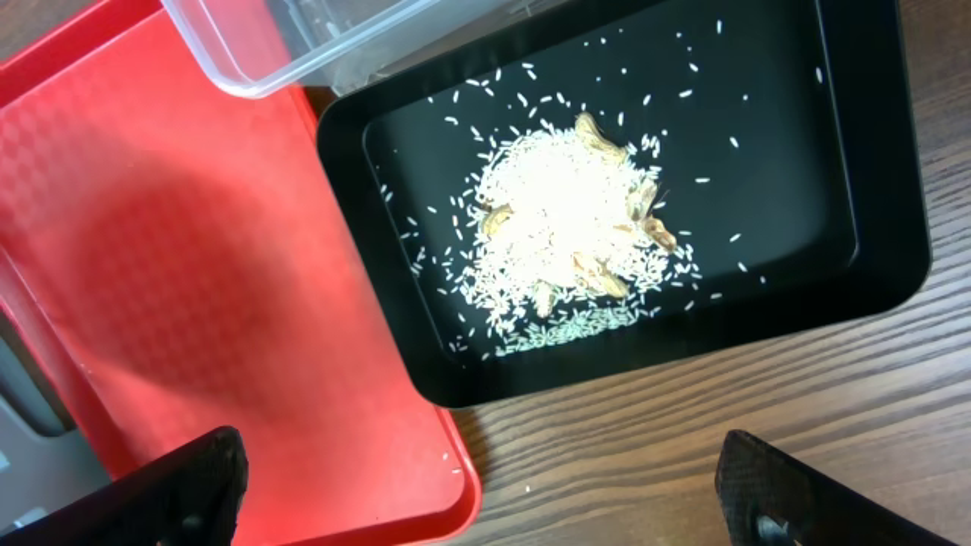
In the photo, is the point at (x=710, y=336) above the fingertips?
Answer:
Yes.
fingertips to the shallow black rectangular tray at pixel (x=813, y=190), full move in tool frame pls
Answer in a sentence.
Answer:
That's 7 in to the right, 0 in up and 7 in forward.
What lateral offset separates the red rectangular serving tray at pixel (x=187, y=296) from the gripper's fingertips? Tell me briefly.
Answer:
Should be 8 in to the left.
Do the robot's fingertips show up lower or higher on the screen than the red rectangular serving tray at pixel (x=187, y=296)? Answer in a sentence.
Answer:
In the photo, the robot's fingertips appear lower than the red rectangular serving tray at pixel (x=187, y=296).
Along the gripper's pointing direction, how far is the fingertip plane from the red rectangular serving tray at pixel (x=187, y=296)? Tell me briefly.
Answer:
Still 9 in.
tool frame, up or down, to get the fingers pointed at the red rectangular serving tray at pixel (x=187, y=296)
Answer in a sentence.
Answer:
In the gripper's own frame, pointing straight at the red rectangular serving tray at pixel (x=187, y=296) requires the gripper to move down.
